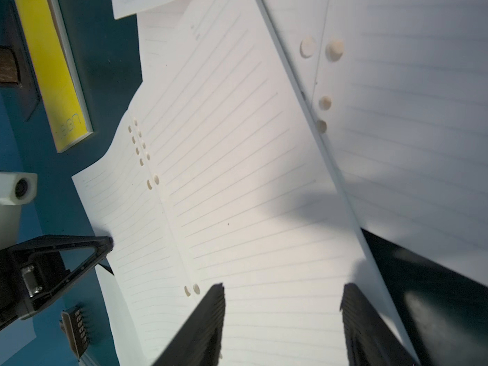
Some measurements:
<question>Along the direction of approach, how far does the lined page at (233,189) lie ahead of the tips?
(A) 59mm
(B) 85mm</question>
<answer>A</answer>
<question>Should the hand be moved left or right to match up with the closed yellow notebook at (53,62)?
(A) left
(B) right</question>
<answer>A</answer>
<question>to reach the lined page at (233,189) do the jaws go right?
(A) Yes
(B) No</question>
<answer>B</answer>
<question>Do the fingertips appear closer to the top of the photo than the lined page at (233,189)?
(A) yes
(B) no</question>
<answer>B</answer>
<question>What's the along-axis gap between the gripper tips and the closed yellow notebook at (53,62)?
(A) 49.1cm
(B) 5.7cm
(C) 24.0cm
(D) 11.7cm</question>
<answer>C</answer>
